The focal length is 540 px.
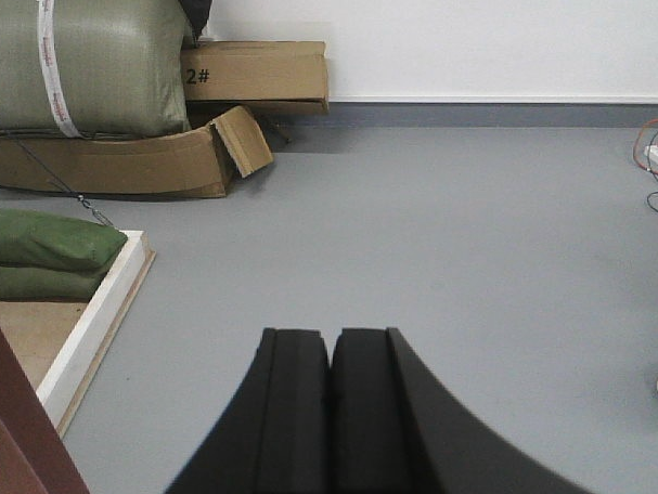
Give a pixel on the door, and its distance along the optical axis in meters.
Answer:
[16, 438], 0.395 meters

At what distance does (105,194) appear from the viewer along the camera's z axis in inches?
73.55

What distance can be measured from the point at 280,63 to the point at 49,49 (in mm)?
705

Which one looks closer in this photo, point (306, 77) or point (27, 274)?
point (27, 274)

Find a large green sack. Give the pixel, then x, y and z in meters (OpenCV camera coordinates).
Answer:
(81, 59), at (-0.717, -0.547, 1.559)

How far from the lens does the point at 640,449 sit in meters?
1.096

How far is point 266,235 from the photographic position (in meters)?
1.670

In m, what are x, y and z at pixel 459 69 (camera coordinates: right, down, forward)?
(0.505, -0.690, 2.075)

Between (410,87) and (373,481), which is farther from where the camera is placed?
(410,87)

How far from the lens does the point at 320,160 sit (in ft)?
6.656

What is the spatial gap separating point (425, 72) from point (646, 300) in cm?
115.2

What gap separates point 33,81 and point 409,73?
130.5cm

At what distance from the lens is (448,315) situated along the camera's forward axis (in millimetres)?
1388

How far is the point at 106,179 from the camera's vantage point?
5.829ft

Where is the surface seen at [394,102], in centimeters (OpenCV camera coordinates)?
(26.3, -58.7, 216.0)

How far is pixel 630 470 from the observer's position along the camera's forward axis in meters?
1.062

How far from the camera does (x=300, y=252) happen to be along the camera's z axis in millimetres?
1600

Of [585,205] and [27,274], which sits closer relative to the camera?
[27,274]

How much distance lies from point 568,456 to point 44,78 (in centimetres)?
165.6
